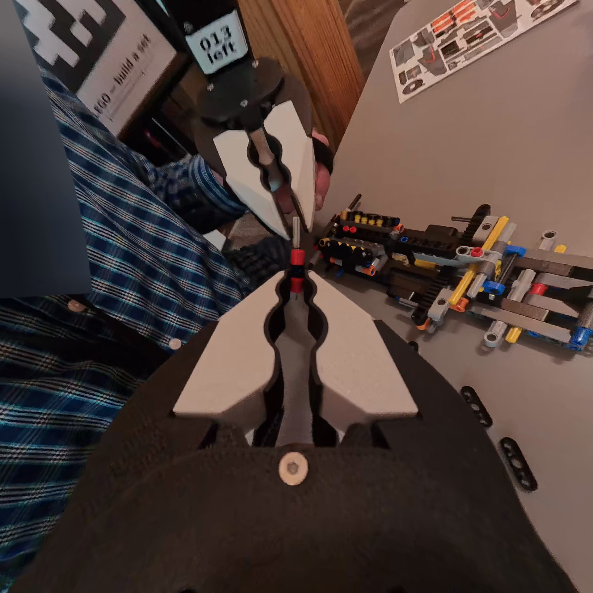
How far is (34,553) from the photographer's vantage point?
158mm

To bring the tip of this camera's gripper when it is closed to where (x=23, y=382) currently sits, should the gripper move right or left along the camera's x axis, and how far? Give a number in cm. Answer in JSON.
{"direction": "left", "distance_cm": 16.0}

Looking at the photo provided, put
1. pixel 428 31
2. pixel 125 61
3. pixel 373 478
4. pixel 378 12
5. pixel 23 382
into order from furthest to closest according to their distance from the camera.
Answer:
pixel 378 12, pixel 125 61, pixel 428 31, pixel 23 382, pixel 373 478

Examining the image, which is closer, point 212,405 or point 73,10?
point 212,405

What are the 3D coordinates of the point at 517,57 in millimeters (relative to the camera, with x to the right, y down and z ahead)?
(216, -233, 243)

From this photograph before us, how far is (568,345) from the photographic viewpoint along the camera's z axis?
13.3 centimetres

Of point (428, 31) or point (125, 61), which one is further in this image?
point (125, 61)

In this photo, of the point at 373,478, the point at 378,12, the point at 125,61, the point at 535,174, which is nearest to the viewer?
the point at 373,478

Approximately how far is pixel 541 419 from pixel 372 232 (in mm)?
157

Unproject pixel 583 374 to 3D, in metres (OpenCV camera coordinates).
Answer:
(0.153, 0.042, 0.133)

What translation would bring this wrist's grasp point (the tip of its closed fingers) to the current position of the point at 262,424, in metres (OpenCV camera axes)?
(-0.030, 0.127, 0.066)

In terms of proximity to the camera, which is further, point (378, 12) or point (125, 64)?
point (378, 12)

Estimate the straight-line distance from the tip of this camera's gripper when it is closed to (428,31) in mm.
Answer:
438

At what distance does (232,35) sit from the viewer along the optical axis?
178 mm

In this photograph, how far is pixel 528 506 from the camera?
12.4 centimetres

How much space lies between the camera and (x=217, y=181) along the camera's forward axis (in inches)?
11.80

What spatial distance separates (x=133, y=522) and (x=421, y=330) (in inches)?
7.24

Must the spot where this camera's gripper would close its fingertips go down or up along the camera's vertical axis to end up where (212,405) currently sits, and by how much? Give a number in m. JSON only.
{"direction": "down", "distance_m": 0.043}

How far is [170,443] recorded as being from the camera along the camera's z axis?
5.7cm

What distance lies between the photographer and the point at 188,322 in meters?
0.240

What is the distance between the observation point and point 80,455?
166mm

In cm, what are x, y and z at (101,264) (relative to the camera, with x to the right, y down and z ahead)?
(-15.6, -2.5, 19.9)

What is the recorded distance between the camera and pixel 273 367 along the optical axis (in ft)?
0.247

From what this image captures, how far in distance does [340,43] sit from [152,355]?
2.223 feet

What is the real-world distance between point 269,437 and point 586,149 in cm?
32.4

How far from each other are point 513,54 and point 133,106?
55.6 centimetres

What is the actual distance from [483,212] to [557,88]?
0.139 metres
